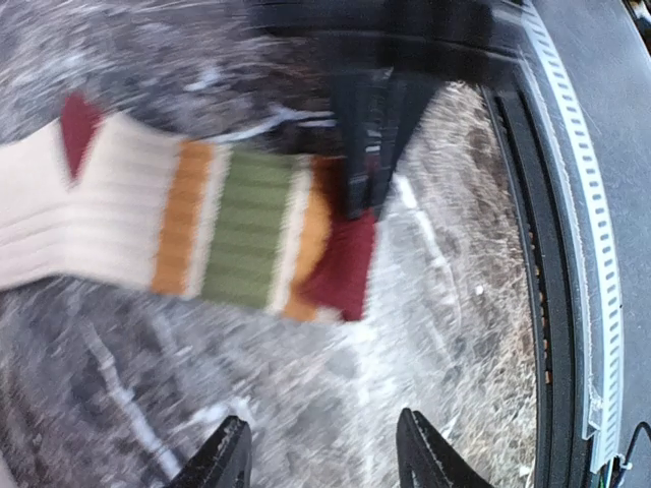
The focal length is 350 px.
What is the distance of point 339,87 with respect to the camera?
0.380 feet

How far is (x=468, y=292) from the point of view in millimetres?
180

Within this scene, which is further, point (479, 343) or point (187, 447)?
point (479, 343)

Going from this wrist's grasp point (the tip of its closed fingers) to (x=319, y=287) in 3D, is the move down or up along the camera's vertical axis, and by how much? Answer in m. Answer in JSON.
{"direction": "up", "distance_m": 0.037}

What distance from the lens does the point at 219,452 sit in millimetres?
74

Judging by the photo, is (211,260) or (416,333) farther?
(416,333)

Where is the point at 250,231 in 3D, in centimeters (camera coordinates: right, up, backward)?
(-2.8, 0.6, -14.8)

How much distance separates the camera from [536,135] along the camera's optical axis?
21.0cm

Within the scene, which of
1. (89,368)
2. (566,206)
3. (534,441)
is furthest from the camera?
(566,206)

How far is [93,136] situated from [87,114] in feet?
0.044

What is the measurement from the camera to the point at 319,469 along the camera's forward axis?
0.490 ft

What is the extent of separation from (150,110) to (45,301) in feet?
0.340

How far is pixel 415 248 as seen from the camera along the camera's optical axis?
0.570ft

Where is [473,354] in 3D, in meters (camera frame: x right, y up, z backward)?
(0.088, -0.061, -0.177)

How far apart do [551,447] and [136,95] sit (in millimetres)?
351

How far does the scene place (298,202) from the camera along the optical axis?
15.3 centimetres

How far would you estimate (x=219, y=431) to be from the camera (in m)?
0.079

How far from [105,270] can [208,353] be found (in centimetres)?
5.9

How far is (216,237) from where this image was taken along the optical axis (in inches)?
5.72

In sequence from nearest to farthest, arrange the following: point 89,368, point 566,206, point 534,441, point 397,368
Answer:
point 89,368 < point 397,368 < point 534,441 < point 566,206

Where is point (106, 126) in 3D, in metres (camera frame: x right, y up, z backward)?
(-0.100, 0.056, -0.138)

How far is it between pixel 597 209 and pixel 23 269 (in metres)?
0.379

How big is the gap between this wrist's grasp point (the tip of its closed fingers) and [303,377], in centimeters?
6.2

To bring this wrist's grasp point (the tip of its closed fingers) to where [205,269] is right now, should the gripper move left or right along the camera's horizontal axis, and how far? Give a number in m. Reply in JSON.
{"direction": "left", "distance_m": 0.050}

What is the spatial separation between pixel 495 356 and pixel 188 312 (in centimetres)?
17.0

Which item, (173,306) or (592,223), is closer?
(173,306)

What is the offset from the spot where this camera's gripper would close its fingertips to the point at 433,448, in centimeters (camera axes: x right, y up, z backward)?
(2.5, 0.6, 2.2)
